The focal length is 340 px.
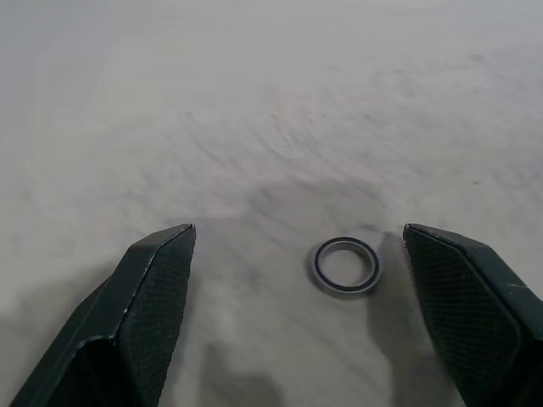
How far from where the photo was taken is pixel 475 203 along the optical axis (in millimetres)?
116

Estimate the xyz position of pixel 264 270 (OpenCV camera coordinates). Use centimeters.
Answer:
(-0.2, 2.1, 10.6)

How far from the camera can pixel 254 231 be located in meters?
0.12

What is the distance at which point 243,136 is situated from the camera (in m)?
0.15

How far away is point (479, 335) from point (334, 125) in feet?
0.34

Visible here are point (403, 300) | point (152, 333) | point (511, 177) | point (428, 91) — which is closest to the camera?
point (152, 333)

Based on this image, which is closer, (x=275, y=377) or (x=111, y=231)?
(x=275, y=377)

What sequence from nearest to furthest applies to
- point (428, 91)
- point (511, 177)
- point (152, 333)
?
point (152, 333) < point (511, 177) < point (428, 91)

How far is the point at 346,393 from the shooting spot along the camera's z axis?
0.08 metres

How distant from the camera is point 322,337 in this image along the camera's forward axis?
0.09m

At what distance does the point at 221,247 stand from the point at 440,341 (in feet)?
0.23

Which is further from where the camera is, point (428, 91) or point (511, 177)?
point (428, 91)

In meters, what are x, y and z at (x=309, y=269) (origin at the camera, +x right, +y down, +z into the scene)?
(0.012, 0.021, 0.105)

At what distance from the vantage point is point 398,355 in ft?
0.28

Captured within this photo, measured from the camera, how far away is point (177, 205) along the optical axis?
124mm

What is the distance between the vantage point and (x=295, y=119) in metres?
0.15

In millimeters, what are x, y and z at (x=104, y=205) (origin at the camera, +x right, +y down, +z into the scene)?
(-63, 1, 125)

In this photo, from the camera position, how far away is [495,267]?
70 mm

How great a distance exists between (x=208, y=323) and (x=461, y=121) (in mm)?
133

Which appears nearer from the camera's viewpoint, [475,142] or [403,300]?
[403,300]

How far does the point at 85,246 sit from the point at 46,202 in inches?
1.29

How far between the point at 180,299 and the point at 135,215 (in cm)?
4.2
